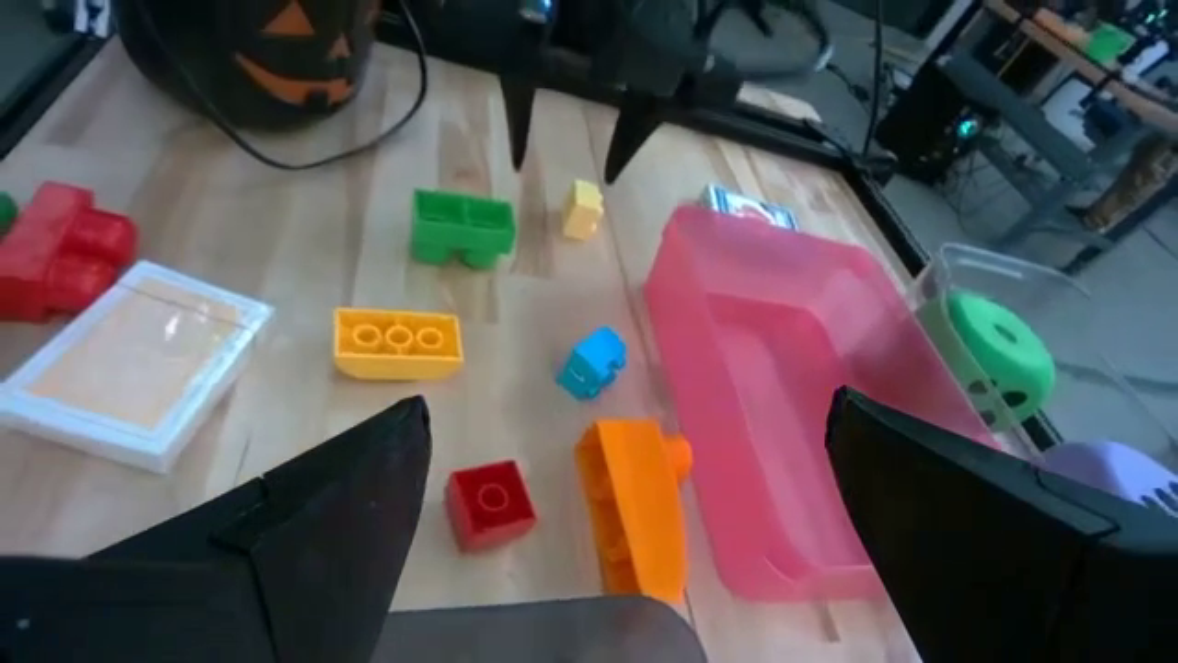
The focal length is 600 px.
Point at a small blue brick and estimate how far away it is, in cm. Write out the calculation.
Pixel: (595, 361)
Edges: (568, 389), (619, 338)
Span in the image = sqrt((619 - 568)**2 + (389 - 338)**2) = 72 px
Actual span ~ 4.2 cm
Distance = focal length * actual span / span in the image = 600 * 4.2 / 72 = 35.0 cm
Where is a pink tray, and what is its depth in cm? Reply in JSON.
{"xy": [783, 321], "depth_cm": 48.1}
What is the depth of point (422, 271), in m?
0.38
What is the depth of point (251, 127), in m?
0.39
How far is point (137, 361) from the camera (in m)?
0.26
